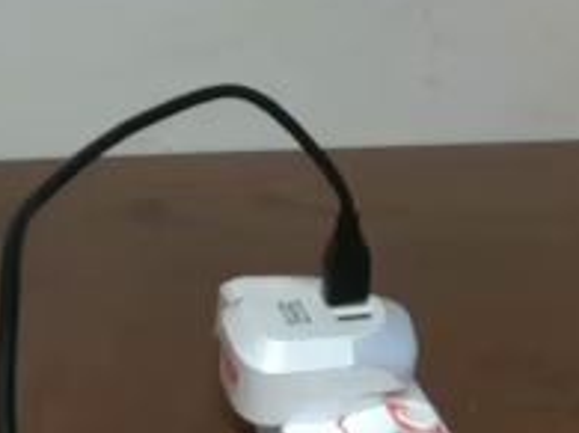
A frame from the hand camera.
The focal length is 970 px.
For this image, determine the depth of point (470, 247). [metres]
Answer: Looks like 0.556 metres.
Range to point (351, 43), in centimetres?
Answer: It's 64.6 centimetres away.
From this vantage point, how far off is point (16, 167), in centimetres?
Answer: Its depth is about 59.9 centimetres.
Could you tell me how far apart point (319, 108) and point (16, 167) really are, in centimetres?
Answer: It comes to 20.3 centimetres.
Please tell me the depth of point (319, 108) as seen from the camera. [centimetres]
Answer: It's roughly 65.9 centimetres from the lens.
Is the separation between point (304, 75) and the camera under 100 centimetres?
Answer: yes
